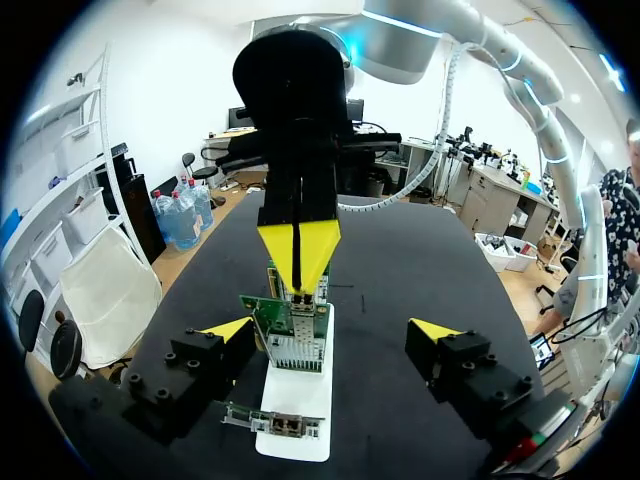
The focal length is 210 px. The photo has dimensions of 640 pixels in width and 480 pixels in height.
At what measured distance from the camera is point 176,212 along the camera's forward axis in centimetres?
135.5

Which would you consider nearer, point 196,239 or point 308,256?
point 308,256

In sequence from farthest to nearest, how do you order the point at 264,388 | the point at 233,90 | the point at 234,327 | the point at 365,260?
1. the point at 233,90
2. the point at 365,260
3. the point at 264,388
4. the point at 234,327

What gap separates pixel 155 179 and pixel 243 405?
2.31 metres

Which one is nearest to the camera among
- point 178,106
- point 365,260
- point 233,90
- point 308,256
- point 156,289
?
point 308,256

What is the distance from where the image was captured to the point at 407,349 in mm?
99

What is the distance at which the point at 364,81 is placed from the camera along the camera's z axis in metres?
2.09

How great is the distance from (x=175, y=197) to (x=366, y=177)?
2.02 metres

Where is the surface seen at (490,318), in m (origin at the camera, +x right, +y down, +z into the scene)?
(0.299, 0.137, 0.289)

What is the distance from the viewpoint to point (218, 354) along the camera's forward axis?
6.3cm

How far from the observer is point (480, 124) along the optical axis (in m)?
2.01

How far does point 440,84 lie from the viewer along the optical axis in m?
1.91

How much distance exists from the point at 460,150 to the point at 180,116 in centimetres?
307.5

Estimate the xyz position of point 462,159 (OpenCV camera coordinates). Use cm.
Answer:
(138.1, -88.5, 174.1)

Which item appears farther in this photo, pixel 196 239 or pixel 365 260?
pixel 196 239

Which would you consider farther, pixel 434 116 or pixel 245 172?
pixel 245 172

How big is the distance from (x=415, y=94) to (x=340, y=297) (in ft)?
9.63

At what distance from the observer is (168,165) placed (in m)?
1.66

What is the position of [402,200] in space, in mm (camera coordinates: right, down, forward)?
(937, -568, 2555)

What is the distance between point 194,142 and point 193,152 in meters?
0.13

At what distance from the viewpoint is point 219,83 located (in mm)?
1960

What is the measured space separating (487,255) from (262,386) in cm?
186.2

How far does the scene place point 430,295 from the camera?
0.34 meters
